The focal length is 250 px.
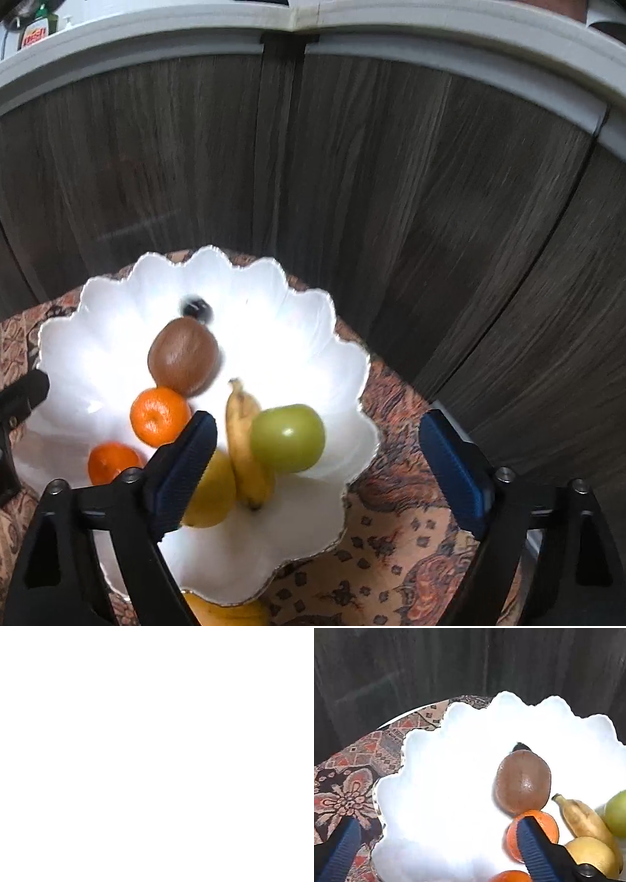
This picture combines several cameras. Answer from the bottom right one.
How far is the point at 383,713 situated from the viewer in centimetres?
40.9

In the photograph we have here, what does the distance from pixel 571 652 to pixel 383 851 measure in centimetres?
37.1

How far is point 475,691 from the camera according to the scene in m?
0.55

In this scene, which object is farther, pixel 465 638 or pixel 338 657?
pixel 465 638

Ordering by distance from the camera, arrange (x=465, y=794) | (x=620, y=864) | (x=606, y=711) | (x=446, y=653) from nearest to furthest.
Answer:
(x=620, y=864) → (x=465, y=794) → (x=606, y=711) → (x=446, y=653)

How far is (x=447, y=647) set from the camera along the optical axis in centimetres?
42.1

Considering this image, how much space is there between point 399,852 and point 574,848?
139mm

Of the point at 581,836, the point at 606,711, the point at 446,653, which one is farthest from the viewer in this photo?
the point at 446,653

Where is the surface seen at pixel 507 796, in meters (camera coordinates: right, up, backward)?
(0.034, -0.037, -0.228)

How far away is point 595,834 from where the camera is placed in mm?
209

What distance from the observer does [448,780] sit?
25.4cm

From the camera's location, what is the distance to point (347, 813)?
241mm

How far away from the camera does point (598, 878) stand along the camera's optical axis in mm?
71

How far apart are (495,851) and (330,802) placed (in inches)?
7.26

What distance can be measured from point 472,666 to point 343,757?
321mm

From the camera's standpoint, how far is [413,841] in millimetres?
200

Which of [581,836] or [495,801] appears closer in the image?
[581,836]

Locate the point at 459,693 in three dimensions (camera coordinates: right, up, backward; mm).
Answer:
(-21, 127, -517)

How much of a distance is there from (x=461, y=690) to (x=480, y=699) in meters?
0.14

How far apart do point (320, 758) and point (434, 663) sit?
0.831 feet

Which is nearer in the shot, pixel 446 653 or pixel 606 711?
pixel 606 711

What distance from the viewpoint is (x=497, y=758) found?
282mm

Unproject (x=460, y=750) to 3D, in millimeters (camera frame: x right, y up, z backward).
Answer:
(-10, 5, -267)
